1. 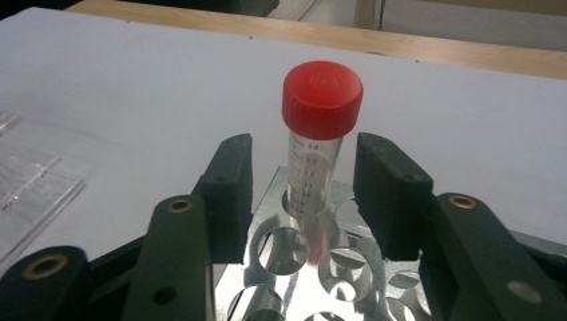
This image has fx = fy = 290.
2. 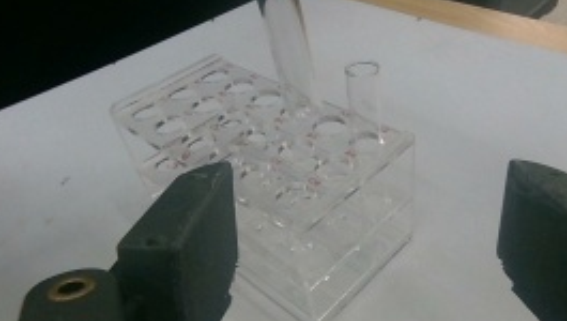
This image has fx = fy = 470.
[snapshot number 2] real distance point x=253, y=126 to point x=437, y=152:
5 in
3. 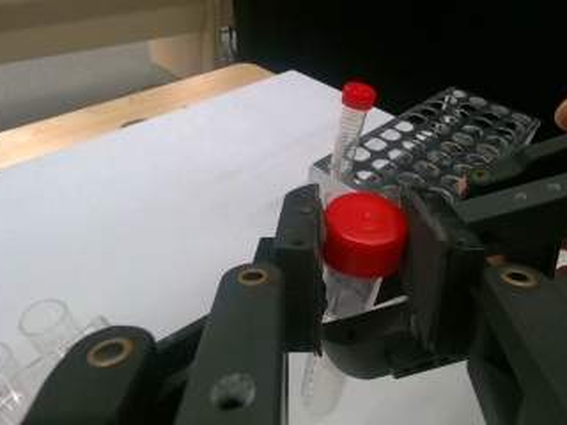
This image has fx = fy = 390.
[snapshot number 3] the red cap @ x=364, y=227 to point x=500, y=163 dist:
3 in
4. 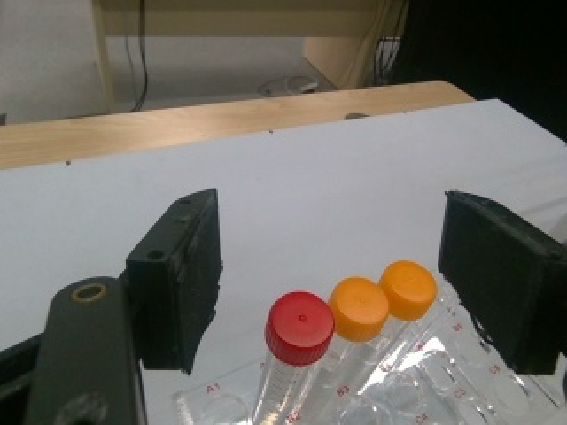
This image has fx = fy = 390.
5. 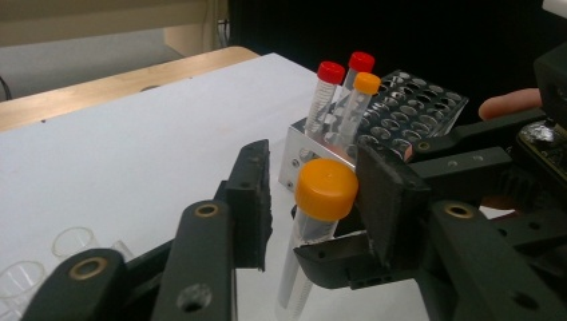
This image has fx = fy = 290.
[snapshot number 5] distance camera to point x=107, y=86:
17 in
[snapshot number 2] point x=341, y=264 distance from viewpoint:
9 in
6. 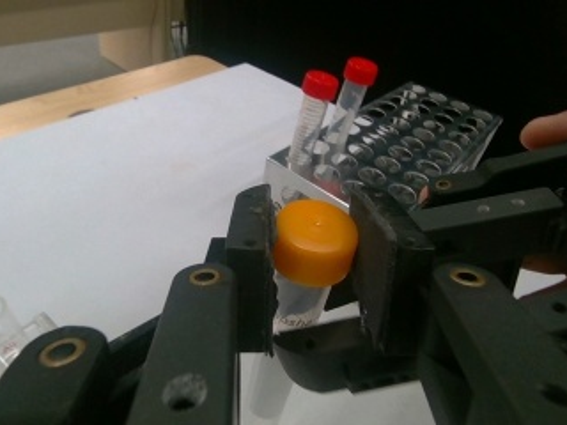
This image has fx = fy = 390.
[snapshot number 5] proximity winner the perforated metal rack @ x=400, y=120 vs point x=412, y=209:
point x=412, y=209
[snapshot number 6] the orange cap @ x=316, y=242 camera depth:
4 in
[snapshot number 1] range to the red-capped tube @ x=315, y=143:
3 in
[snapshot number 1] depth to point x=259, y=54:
14 in
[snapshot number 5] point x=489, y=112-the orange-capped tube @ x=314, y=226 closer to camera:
the orange-capped tube @ x=314, y=226
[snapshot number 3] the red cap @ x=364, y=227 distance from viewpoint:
4 in
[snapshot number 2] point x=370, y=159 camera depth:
8 in
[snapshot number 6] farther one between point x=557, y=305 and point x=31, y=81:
point x=31, y=81
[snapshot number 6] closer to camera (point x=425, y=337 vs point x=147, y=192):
point x=425, y=337
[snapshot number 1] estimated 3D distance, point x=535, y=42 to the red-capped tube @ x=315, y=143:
89 in
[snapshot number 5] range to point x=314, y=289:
9 in
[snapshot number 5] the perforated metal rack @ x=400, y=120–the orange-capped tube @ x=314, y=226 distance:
9 in
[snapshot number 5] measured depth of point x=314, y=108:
10 in
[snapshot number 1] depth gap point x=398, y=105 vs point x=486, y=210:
8 in
